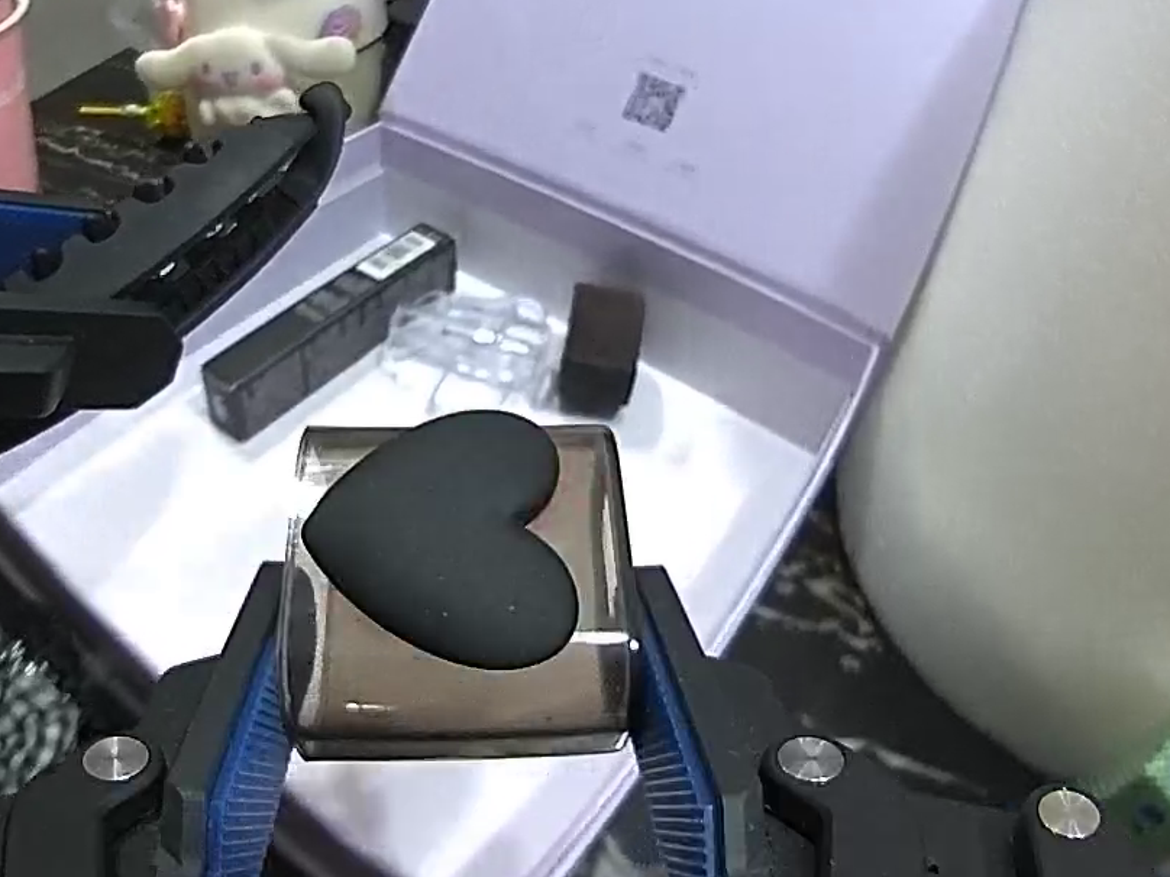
from the camera's view, the small dark block at 600,348 is, relative to the black tube, on the right.
the black heart is the destination; in depth from the camera, the black tube goes closer
the depth move for the small dark block at 600,348 to reach the black heart, relative to the camera, is closer
Toward the black tube, the black heart must move in the image in this vertical direction: up.
the on-screen vertical direction for getting the black heart to the small dark block at 600,348 is up
